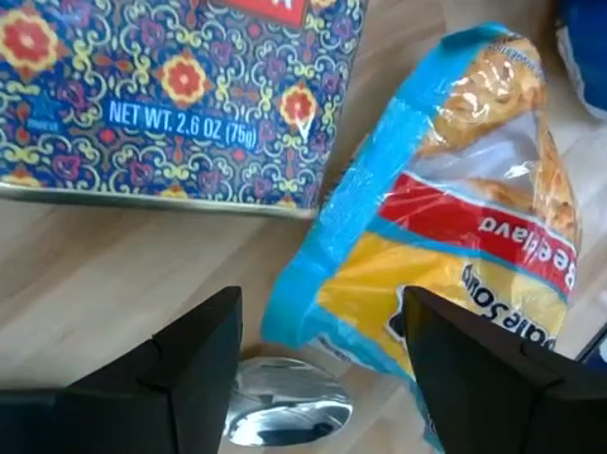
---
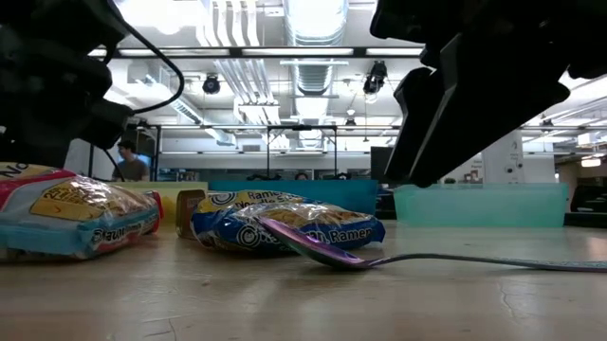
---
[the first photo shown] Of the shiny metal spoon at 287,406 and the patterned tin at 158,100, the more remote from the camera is the shiny metal spoon.
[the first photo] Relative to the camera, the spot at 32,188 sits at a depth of 5.8 cm.
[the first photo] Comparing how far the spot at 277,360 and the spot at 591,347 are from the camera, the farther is the spot at 591,347.
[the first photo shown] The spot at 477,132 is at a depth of 11.4 cm.
